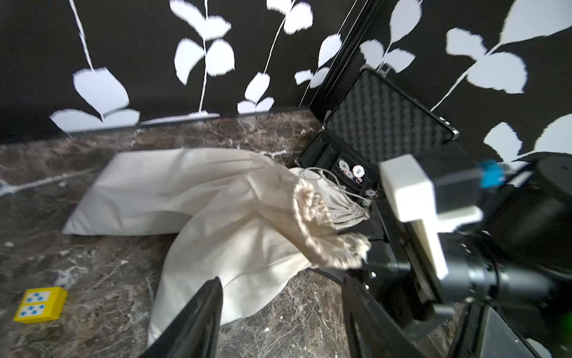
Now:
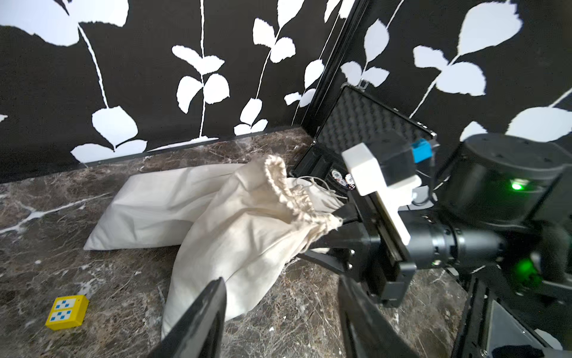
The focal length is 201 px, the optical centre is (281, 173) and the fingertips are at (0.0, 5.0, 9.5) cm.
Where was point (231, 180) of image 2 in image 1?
[240, 182]
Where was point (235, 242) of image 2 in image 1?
[239, 248]
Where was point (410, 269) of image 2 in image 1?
[446, 313]
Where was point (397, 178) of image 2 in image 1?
[451, 207]
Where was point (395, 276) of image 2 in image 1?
[425, 316]
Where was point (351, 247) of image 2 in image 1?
[373, 270]
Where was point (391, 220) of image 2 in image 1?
[429, 251]
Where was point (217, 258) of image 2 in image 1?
[219, 265]
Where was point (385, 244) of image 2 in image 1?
[413, 271]
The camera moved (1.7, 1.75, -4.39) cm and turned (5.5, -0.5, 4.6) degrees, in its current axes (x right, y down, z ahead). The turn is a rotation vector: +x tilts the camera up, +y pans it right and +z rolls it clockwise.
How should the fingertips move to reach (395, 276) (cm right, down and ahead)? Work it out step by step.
Match in image 1: (425, 316)
Lens distortion: small
With the camera's turn undone = (425, 316) rotated by (-5.5, 0.5, -4.6) degrees = (451, 335)
Parallax in y = 335 - 276 = 59 px
Pixels from centre = 335 - 173 = 162 px
Depth = (focal length * move down - pixels from centre * move ahead) / parallax = (201 * 1.75 - 162 * (-4.39)) / 59 = (351.75 - (-711.18)) / 59 = 1062.93 / 59 = 18.0 cm
Right of the camera ≈ 10.3 cm
Down from the camera ≈ 8.6 cm
From the fingertips = (right, down, depth) - fingertips = (10.3, 8.6, 18.0) - (0.0, 5.0, 9.5) = (10.3, 3.6, 8.5) cm
Between the fingers? no
